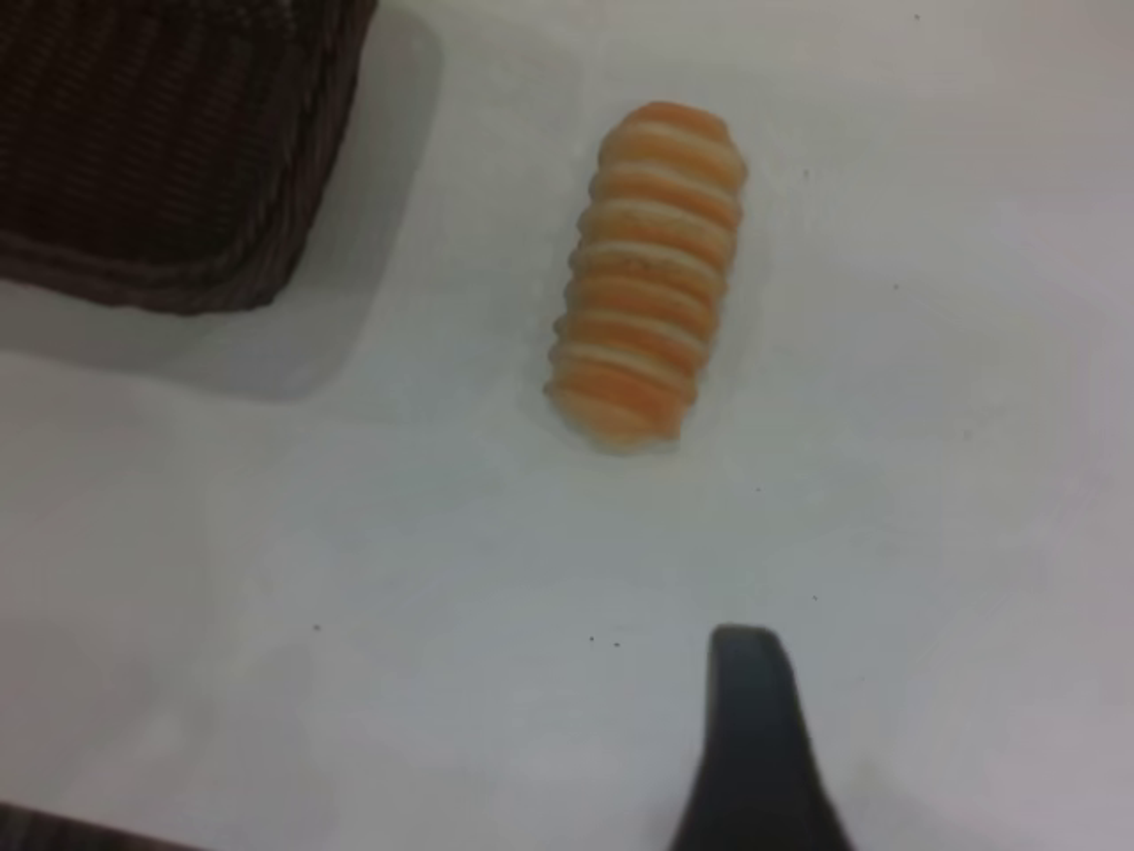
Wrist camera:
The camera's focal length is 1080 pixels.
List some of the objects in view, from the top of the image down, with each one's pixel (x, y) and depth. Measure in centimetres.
- dark brown wicker basket: [178, 156], 47.7 cm
- orange bread loaf: [654, 254], 42.1 cm

